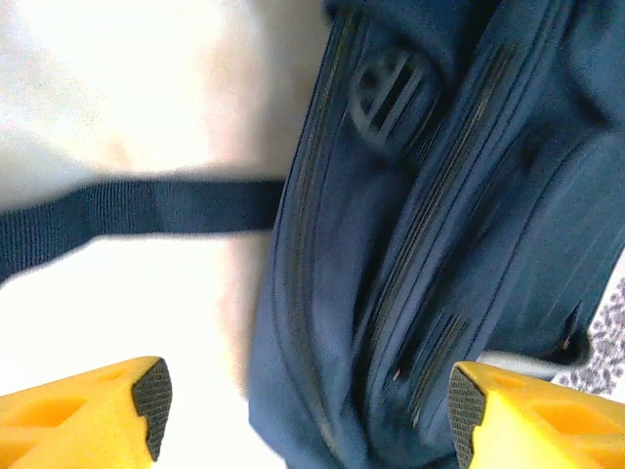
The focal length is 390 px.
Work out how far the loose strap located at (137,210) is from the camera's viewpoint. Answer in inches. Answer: About 6 in.
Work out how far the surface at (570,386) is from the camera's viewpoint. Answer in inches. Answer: About 27 in.
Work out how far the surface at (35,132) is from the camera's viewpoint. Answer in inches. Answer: About 5 in.
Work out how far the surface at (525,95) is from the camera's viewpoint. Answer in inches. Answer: About 5 in.
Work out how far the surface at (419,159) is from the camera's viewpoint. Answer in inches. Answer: About 6 in.
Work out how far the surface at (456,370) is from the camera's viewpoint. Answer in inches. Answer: About 4 in.
